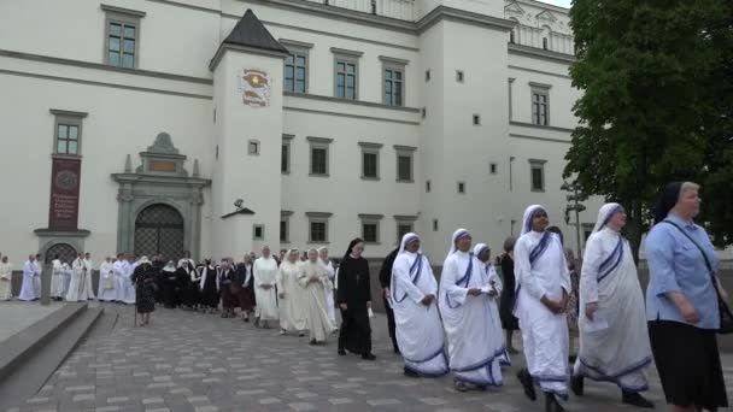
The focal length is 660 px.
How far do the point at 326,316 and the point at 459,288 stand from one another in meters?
5.41

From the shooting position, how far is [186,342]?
12.9m

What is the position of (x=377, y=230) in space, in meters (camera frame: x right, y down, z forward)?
(0.61, 1.31, 34.88)

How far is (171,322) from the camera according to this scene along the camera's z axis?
17.7 metres

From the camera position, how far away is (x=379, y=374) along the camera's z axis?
30.7ft

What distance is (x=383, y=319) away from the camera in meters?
19.2

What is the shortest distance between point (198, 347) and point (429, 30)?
2781 centimetres

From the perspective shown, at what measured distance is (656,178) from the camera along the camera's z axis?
22.2 meters

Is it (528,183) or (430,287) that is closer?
(430,287)

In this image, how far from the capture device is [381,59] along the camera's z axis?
35906mm

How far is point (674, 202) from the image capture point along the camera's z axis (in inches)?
206

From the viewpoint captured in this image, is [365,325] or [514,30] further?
[514,30]

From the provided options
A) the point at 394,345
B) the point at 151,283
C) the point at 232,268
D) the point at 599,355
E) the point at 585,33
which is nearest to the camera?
the point at 599,355

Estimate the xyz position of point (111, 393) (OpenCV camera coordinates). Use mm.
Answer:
(-3043, 2238, 7840)

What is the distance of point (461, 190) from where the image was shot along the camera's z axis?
113ft

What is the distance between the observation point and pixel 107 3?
29.6m

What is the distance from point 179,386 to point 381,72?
97.0ft

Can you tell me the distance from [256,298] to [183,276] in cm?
677

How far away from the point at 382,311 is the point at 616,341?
15.1m

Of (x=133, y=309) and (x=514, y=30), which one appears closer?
(x=133, y=309)

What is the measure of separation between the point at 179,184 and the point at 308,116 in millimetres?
7543

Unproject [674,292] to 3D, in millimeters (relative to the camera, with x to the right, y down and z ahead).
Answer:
(2295, 642, 4895)

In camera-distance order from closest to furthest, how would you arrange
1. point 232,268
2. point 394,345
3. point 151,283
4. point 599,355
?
point 599,355, point 394,345, point 151,283, point 232,268
